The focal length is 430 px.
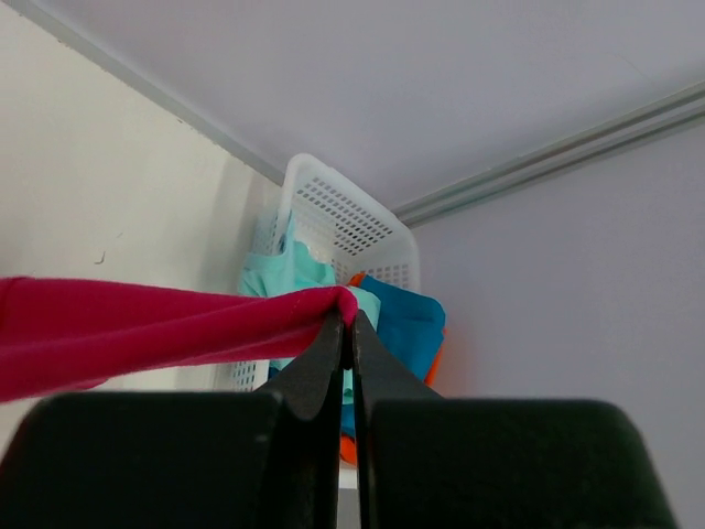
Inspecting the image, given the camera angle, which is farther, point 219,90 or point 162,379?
point 219,90

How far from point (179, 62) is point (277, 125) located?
13.1 cm

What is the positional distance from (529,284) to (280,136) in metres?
0.371

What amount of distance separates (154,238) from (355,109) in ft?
0.899

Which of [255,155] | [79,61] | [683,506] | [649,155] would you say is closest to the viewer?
[683,506]

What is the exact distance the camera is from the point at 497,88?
1.576 feet

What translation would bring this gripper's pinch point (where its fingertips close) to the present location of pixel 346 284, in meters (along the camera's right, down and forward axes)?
(-0.009, 0.013, 0.500)

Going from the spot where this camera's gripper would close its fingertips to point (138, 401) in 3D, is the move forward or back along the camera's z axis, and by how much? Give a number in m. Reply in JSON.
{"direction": "back", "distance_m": 0.116}

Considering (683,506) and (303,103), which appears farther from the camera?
(303,103)

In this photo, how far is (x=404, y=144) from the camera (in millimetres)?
571

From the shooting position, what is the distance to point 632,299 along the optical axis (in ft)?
1.460

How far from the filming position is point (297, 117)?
0.540 metres

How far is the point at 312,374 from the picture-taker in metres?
0.088

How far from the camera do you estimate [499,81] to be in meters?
0.471

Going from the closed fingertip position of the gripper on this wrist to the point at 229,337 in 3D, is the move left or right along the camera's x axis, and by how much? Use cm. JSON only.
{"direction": "left", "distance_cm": 4.5}

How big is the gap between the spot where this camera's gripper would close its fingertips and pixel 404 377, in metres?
0.063

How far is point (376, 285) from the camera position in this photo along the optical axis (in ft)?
2.011

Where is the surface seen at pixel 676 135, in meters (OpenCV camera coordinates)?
(0.363, -0.145, 0.480)

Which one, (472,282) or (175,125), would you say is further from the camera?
(472,282)

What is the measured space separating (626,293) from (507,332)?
0.133 metres

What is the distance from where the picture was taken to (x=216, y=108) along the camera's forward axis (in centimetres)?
53.5

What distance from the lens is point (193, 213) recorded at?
0.490m

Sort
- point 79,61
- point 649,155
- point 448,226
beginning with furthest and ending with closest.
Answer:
point 448,226 → point 649,155 → point 79,61

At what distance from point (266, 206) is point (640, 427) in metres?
0.461

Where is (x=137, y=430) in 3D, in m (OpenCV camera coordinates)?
(-0.016, 0.012, 0.032)

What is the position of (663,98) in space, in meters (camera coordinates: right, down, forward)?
(0.343, -0.183, 0.473)

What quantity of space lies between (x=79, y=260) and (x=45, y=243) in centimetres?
3.0
